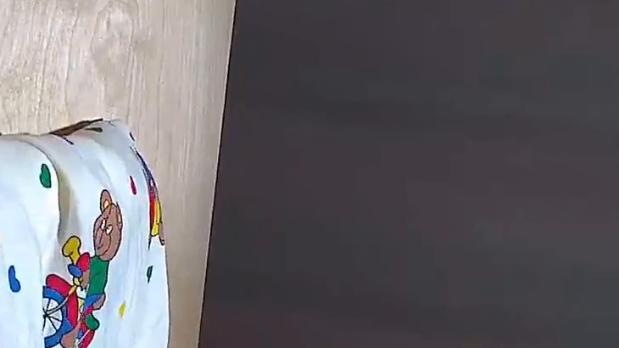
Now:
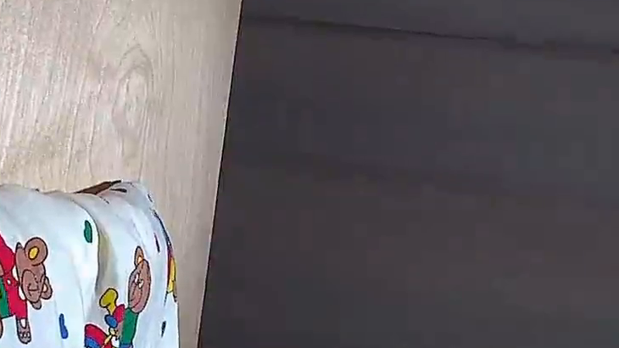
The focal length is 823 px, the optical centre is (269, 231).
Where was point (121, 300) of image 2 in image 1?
[86, 247]
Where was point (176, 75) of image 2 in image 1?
[166, 9]
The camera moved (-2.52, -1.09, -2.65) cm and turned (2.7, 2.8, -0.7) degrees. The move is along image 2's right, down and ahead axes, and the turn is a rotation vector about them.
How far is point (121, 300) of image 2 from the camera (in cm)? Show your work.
Same point in image 1: (86, 247)
Lens distortion: small
Without the rotation = (86, 247) rotated by (-2.7, -2.8, 0.7) degrees = (42, 284)
Shift in x = 42 − 121 = -79 px
Pixels from centre = 42 − 269 = -227 px
Depth = (focal length × move right − pixels from centre × move ahead) / shift = (823 × (-2.52) − (-227) × (-2.65)) / (-79) = (-2073.96 − 601.55) / (-79) = -2675.51 / (-79) = 33.9 cm
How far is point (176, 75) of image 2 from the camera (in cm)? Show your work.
Same point in image 1: (166, 9)
Lens distortion: small
Without the rotation = (166, 9) rotated by (-2.7, -2.8, 0.7) degrees = (129, 47)
Shift in x = 129 − 176 = -47 px
Pixels from centre = 129 − 269 = -140 px
Depth = (focal length × move right − pixels from centre × move ahead) / shift = (823 × (-2.52) − (-140) × (-2.65)) / (-47) = (-2073.96 − 371) / (-47) = -2444.96 / (-47) = 52.0 cm
